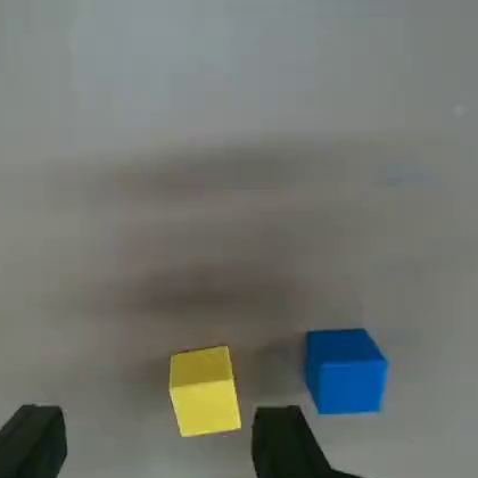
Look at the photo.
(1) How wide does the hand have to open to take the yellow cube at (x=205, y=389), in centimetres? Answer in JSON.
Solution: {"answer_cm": 5.1}
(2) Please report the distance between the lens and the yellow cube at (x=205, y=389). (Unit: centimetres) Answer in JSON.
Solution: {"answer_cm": 33.0}
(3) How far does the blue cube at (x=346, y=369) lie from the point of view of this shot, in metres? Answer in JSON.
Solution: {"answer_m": 0.324}
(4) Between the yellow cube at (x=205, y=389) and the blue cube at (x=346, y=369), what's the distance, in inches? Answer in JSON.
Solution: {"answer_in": 4.2}
